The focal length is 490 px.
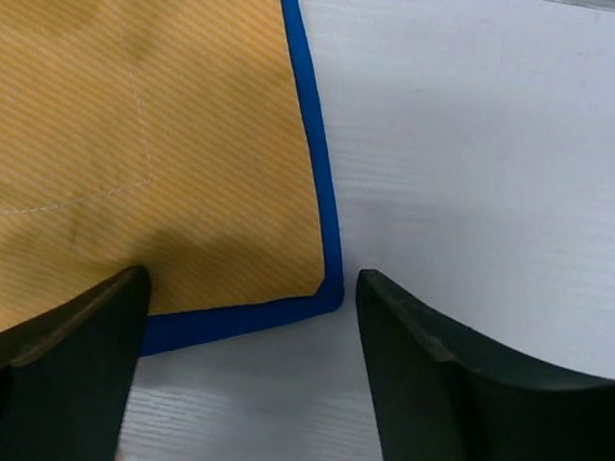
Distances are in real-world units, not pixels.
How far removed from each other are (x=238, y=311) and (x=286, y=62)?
2.95 inches

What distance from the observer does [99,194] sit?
135mm

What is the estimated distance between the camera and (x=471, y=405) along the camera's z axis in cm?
6.7

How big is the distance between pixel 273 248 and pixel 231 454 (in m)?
0.067

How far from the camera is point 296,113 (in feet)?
0.466

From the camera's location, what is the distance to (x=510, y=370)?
0.249 ft

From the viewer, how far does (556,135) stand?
152 millimetres

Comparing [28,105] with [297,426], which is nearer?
[28,105]

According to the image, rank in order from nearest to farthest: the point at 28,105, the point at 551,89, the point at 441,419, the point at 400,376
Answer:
the point at 441,419
the point at 400,376
the point at 28,105
the point at 551,89

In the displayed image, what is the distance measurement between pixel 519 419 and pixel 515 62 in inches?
4.93

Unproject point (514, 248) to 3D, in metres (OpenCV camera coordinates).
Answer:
(0.063, 0.005, 0.153)

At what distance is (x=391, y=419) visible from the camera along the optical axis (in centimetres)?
11.0

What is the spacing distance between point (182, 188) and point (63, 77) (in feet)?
0.149

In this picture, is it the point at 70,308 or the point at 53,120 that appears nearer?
the point at 70,308

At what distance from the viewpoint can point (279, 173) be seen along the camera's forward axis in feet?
0.473

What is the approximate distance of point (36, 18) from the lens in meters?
0.130

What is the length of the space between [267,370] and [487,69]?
113 mm

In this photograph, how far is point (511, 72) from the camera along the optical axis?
0.150 meters

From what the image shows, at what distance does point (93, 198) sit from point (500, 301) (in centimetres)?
12.5

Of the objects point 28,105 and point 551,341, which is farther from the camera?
point 551,341

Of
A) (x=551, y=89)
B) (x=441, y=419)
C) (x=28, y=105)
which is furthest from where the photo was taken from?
(x=551, y=89)

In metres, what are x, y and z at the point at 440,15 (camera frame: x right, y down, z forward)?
(0.039, -0.064, 0.148)

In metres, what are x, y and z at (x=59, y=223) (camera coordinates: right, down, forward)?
(-0.070, -0.002, 0.133)
